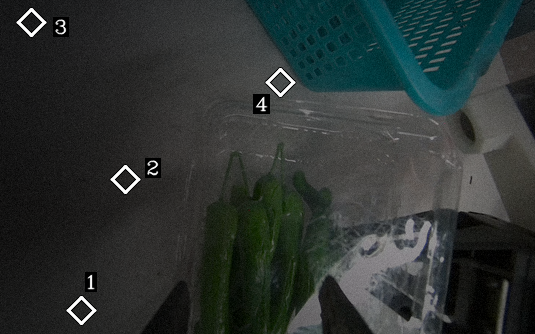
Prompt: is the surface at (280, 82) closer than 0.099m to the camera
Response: no

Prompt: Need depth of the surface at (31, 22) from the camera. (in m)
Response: 0.123m

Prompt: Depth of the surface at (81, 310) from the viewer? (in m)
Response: 0.134m

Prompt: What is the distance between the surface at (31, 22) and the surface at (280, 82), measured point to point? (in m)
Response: 0.162m

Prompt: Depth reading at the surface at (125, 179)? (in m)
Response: 0.145m

